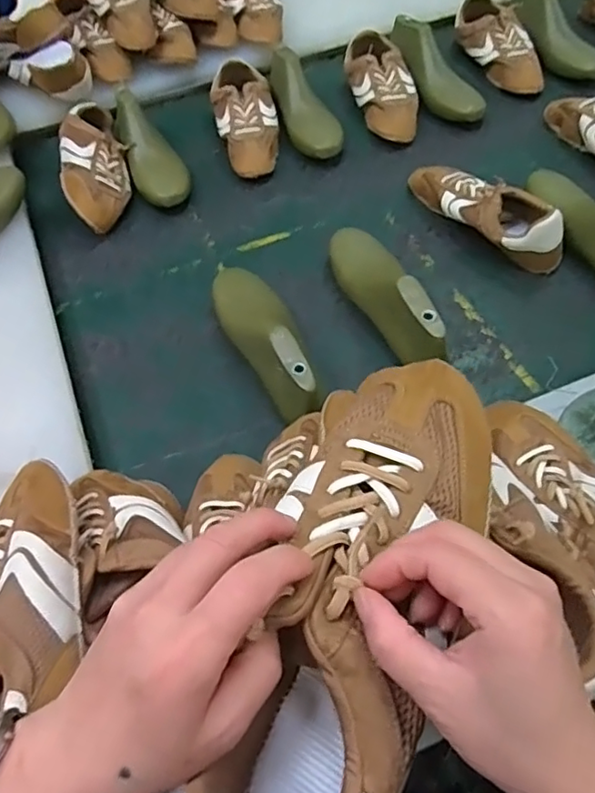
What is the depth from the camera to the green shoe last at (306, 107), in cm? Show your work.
Opposite edges: (273, 52), (338, 155)
True size across the view ~ 20.6 cm
Apparent size = sqrt((338 - 273)**2 + (155 - 52)**2) = 122 px
Focal length ~ 590 px
Depth = focal length * true size / apparent size = 590 * 20.6 / 122 = 99.6 cm
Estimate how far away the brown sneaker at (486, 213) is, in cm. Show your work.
Opposite edges: (414, 170), (561, 259)
True size across the view ~ 24.6 cm
Apparent size = sqrt((561 - 414)**2 + (259 - 170)**2) = 172 px
Depth = focal length * true size / apparent size = 590 * 24.6 / 172 = 84.4 cm
